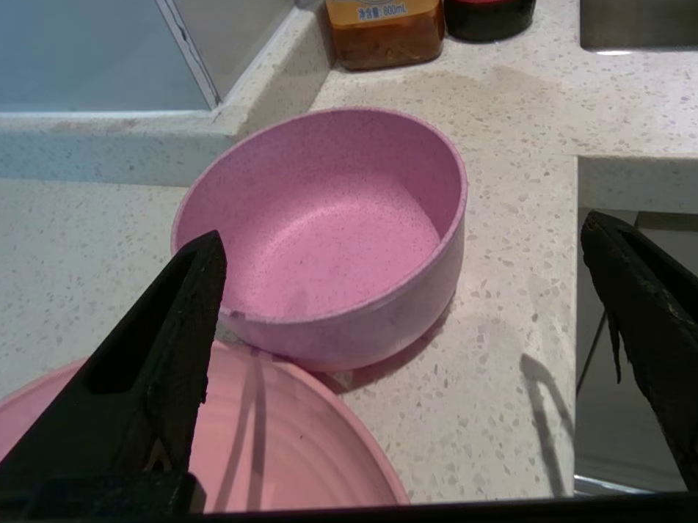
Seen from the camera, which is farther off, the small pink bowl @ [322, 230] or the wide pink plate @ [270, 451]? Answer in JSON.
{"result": "small pink bowl"}
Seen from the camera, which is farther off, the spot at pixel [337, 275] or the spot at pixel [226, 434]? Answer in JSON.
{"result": "spot at pixel [337, 275]"}
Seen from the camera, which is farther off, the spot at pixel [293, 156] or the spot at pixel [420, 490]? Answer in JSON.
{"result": "spot at pixel [293, 156]"}
